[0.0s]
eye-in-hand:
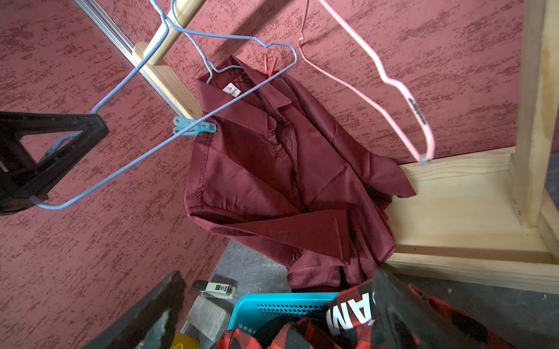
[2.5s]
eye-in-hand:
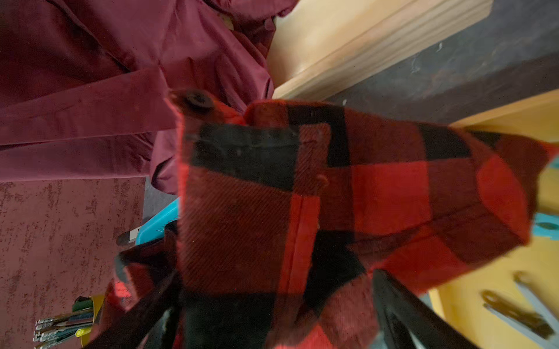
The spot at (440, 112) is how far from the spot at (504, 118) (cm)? 7.7 centimeters
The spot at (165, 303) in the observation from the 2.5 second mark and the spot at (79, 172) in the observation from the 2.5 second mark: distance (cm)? 21.3 centimeters
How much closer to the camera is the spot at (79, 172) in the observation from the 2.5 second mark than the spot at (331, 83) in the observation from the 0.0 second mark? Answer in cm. 25.8 centimeters
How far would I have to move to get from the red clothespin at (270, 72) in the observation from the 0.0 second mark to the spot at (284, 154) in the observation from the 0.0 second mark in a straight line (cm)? 18.2 centimeters
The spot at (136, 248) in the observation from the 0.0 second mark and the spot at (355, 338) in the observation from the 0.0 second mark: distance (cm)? 65.8 centimeters
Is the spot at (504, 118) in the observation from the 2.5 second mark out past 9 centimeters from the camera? Yep
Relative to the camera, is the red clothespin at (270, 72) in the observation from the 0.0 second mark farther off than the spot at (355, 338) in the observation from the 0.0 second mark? Yep
